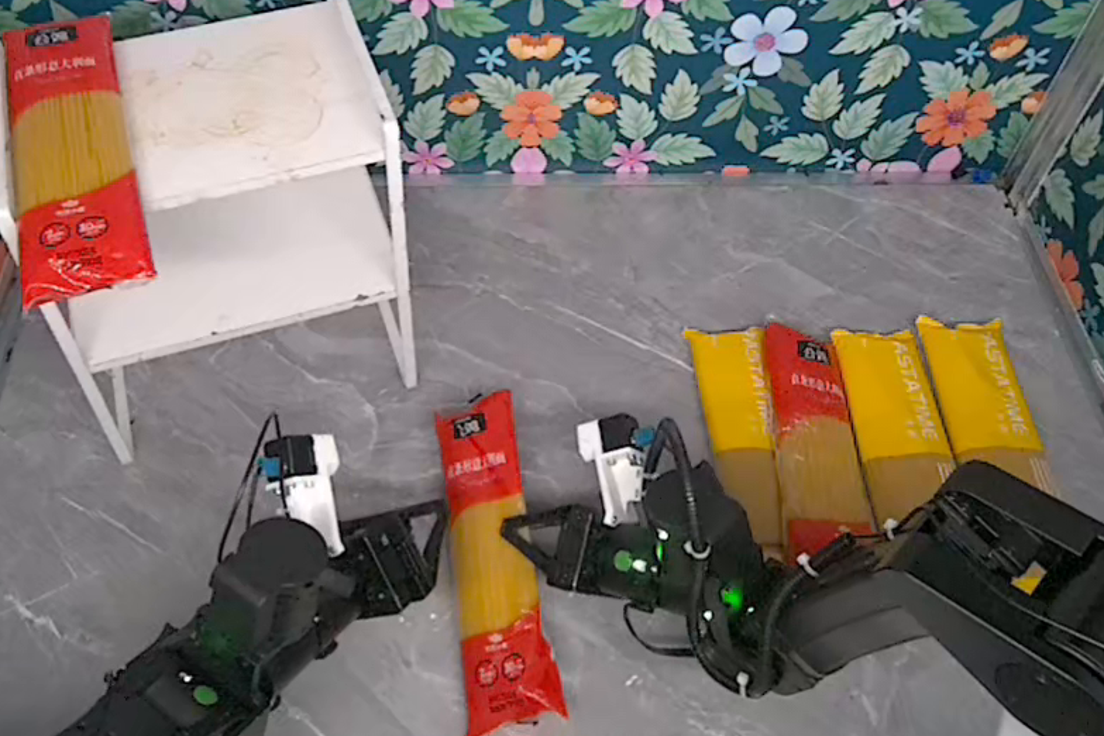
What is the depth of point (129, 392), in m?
1.053
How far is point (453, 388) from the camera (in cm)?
104.5
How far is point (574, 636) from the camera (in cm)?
89.3
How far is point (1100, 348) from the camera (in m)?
1.137
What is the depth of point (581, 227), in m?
1.203
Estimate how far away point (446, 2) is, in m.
1.085
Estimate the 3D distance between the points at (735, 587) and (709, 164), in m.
0.634
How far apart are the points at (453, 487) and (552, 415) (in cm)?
14.5
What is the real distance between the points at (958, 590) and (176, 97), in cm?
65.6
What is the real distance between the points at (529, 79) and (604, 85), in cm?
8.5
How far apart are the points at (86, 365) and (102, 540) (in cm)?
18.8
